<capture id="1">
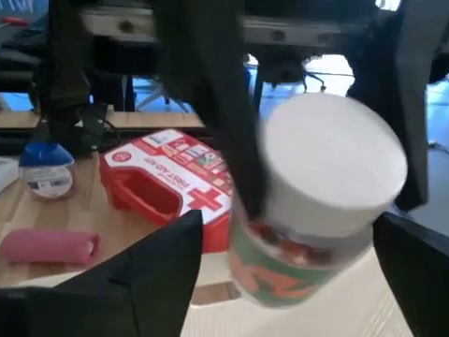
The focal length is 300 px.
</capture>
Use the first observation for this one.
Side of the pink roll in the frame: left.
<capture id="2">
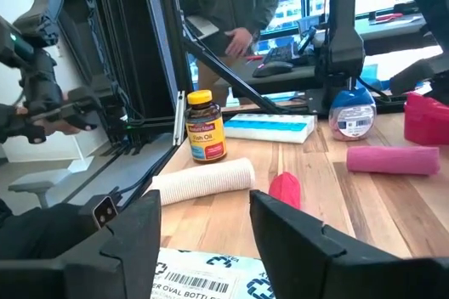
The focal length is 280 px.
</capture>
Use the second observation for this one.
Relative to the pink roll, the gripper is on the left.
